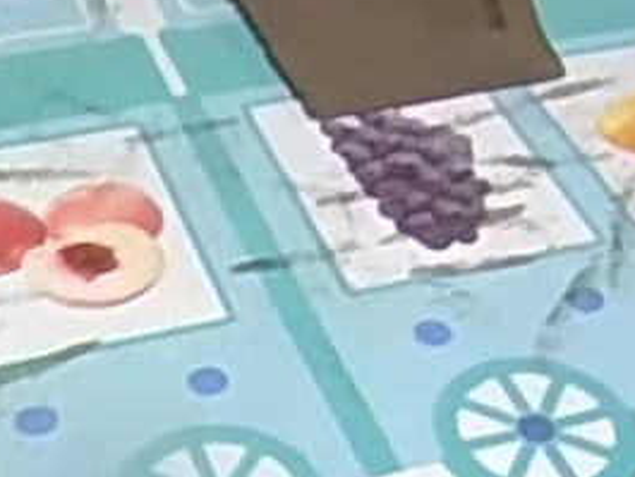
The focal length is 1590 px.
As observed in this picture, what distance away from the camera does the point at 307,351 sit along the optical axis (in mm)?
317

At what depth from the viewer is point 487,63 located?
398 millimetres

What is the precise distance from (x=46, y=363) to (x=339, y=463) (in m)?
0.061

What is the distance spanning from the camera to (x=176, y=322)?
32.1 cm

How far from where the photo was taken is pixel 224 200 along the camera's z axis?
351mm

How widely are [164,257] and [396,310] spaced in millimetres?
50

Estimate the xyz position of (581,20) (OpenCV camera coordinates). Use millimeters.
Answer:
(68, -57, 412)

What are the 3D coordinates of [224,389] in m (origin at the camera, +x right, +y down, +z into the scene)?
(-0.018, 0.029, 0.307)

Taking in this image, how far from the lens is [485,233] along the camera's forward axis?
1.152 feet

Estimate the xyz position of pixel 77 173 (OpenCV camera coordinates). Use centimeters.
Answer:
(-5.3, -1.4, 35.1)

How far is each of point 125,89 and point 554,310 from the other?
0.117 metres

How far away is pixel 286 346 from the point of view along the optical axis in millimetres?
318

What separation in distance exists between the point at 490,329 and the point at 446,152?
0.058 metres

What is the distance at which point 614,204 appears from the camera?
1.188 feet

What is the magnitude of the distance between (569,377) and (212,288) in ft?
0.246

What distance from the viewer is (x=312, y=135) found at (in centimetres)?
37.1

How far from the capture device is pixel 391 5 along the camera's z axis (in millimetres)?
410
